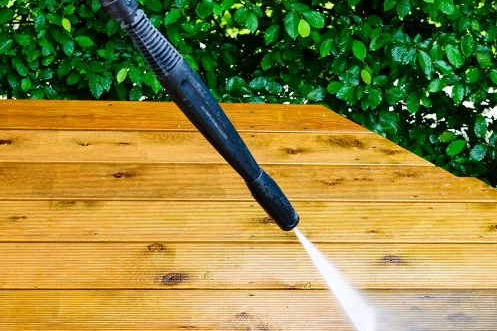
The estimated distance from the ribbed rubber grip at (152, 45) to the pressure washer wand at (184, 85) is 0.2ft.
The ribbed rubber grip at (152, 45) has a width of 0.1ft.
